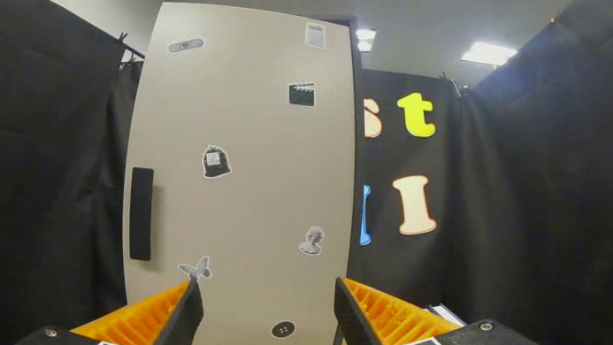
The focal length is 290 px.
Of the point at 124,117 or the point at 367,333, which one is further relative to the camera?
the point at 124,117

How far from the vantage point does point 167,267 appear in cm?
38.8

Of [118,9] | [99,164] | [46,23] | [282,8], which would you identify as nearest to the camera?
[46,23]

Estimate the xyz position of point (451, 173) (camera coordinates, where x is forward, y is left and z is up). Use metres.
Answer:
(1.204, -0.681, -0.017)

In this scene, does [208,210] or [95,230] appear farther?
[95,230]

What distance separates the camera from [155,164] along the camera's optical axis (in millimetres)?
391

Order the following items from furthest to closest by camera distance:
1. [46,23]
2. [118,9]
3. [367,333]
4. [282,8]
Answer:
[282,8] → [118,9] → [46,23] → [367,333]

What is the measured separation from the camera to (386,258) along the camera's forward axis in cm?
109.4

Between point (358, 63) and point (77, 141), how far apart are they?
124.2 cm

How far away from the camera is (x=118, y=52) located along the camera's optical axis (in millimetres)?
1207

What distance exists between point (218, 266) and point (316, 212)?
18.6 cm

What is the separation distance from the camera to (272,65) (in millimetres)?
445

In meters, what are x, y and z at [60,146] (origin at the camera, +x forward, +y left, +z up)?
(0.875, 1.047, 0.111)

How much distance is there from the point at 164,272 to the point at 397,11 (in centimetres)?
287.4

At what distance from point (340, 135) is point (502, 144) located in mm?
907

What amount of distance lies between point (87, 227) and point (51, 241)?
0.722 feet

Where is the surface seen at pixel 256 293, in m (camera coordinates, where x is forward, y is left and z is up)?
(0.426, 0.075, -0.228)

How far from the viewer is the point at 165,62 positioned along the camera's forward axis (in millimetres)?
398

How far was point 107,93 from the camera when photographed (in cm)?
116.3

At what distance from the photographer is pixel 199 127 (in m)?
0.413

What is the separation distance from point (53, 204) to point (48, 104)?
49.2 cm

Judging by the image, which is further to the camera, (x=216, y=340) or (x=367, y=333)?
(x=216, y=340)

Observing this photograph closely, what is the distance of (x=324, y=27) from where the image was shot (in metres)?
0.473
